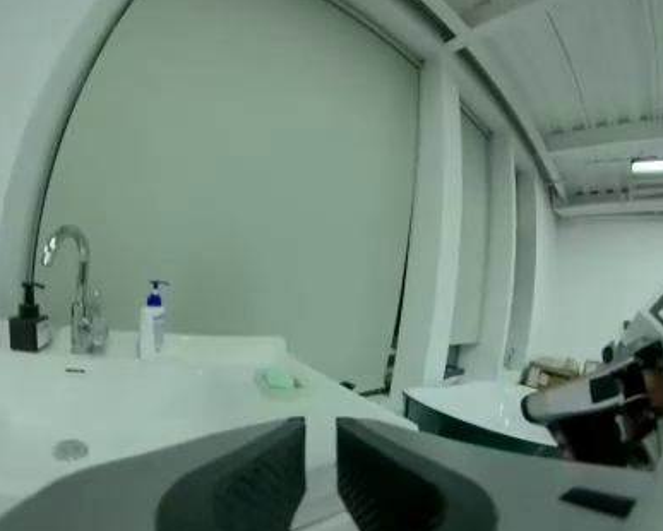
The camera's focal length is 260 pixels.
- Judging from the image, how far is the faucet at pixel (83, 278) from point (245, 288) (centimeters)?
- about 50 cm
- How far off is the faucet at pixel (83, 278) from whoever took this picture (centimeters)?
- about 40 cm
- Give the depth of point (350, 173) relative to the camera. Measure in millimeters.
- about 1120 mm
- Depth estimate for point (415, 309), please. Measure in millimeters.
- about 1262 mm
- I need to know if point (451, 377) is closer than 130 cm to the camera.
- no
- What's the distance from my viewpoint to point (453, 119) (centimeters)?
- about 135 cm
